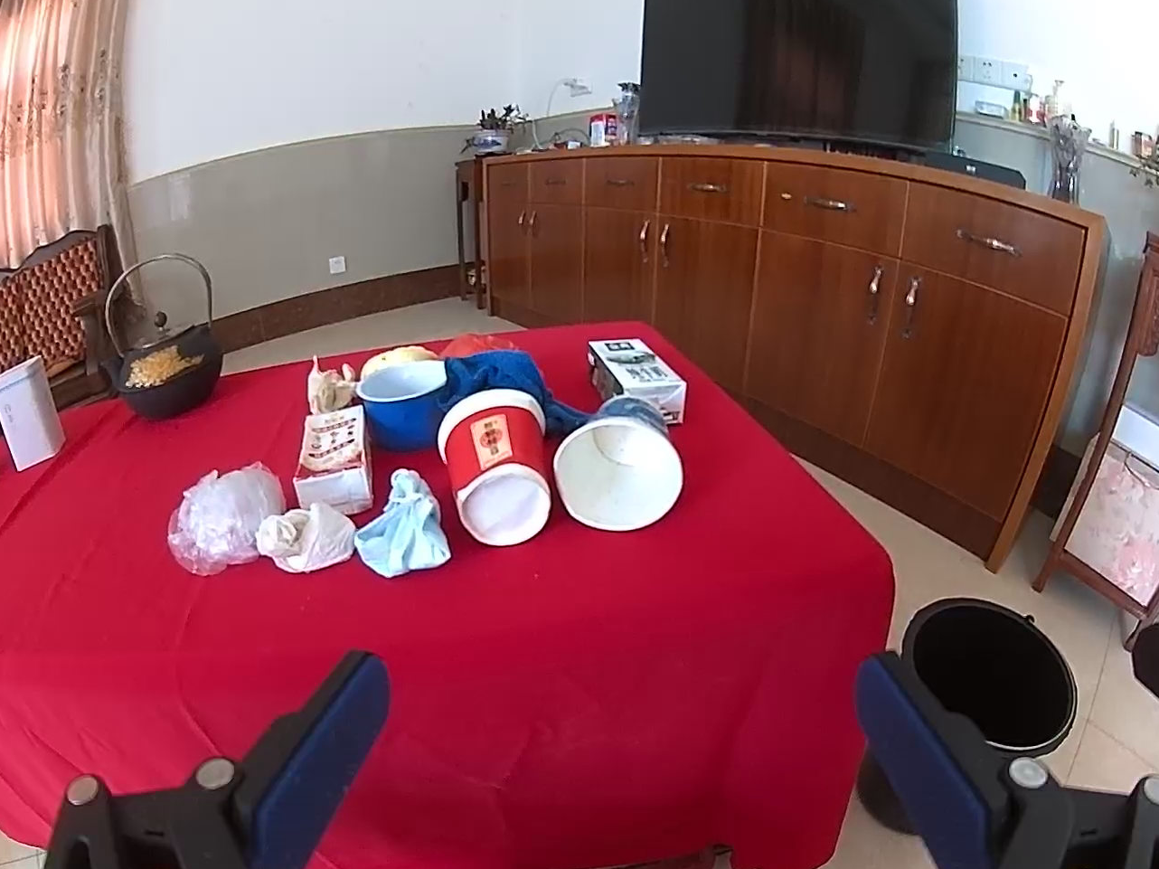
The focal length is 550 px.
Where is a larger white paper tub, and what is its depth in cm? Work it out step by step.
Position in the image: (617, 472)
Endpoints: (595, 414), (641, 529)
Size in pixels = sqrt((641 - 595)**2 + (529 - 414)**2) = 124 px
Real size ~ 7.4 cm
Distance from the camera = focal length * real size / size in pixels = 550 * 7.4 / 124 = 32.8 cm
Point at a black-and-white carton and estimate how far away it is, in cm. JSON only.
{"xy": [636, 377], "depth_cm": 44.6}
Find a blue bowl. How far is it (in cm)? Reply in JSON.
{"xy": [402, 410], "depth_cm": 39.1}
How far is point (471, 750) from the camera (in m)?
0.293
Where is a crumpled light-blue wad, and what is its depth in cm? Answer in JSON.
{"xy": [402, 527], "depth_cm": 28.7}
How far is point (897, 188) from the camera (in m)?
0.902
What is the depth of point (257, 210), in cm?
195.3
